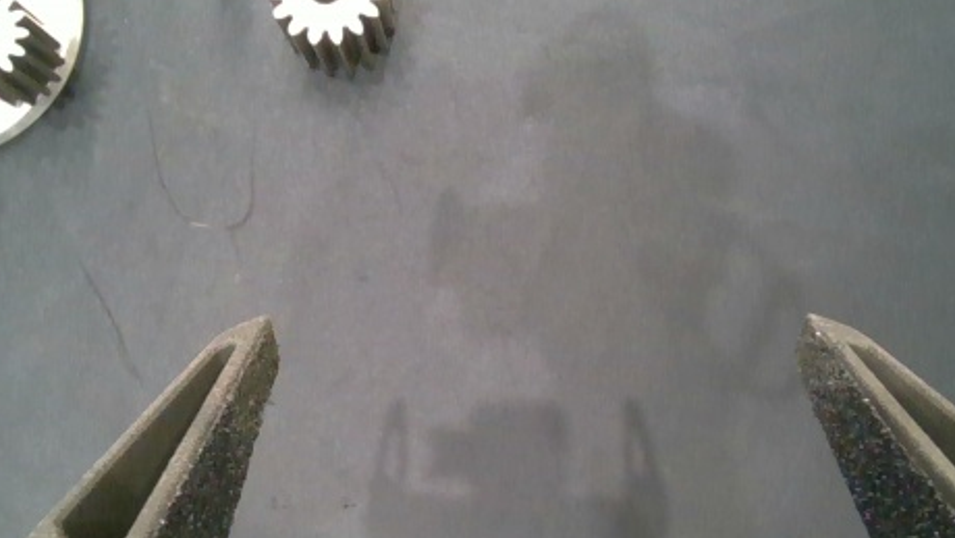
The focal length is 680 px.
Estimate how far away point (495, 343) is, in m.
0.308
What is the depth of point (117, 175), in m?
0.312
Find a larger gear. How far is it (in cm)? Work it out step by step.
Pixel: (337, 25)
Edges: (287, 34), (393, 34)
Size in pixels = 393 - 287 = 106 px
Real size ≈ 4.7 cm
Distance = focal length · real size / size in pixels = 680 · 4.7 / 106 = 30.2 cm
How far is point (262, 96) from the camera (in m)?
0.313
